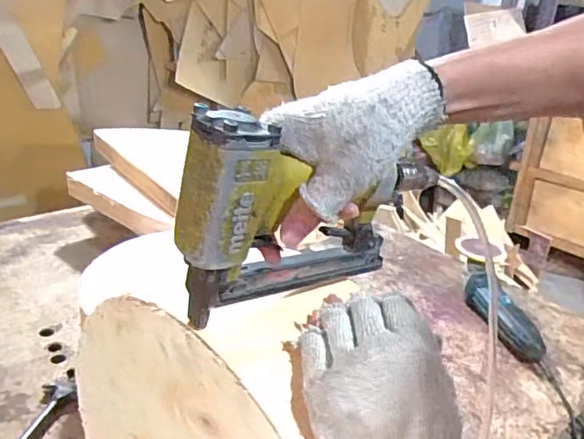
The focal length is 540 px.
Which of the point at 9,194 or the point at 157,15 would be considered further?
the point at 157,15

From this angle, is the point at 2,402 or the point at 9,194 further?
the point at 9,194

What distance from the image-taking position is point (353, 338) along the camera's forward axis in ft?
1.077

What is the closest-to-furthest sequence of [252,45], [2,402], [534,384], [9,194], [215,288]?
[215,288] < [2,402] < [534,384] < [9,194] < [252,45]

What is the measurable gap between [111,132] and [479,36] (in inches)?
79.83

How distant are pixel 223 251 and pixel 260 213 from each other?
0.031 meters

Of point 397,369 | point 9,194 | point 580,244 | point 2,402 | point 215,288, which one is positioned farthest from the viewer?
point 580,244

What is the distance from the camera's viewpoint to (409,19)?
2433 millimetres

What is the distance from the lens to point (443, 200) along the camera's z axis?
2679 millimetres

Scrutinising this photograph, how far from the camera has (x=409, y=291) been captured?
3.433 feet

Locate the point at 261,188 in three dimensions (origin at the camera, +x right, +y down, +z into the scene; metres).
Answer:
(-0.018, -0.018, 0.307)

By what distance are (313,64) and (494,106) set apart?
197.5cm

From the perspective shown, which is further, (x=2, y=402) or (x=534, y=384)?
(x=534, y=384)

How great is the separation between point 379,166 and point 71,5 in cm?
158.8

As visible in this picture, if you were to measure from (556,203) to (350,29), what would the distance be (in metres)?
1.185

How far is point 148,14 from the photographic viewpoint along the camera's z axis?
174.8cm

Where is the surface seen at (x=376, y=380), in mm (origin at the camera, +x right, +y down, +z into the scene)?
(48, 91, 303)

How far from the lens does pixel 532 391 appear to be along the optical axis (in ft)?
2.644

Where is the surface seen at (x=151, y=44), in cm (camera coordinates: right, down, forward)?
(-46.9, -58.4, 178.2)

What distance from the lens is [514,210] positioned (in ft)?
8.056

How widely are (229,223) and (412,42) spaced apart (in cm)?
239.0

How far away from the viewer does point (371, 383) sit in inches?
11.93

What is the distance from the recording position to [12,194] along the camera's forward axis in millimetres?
1528
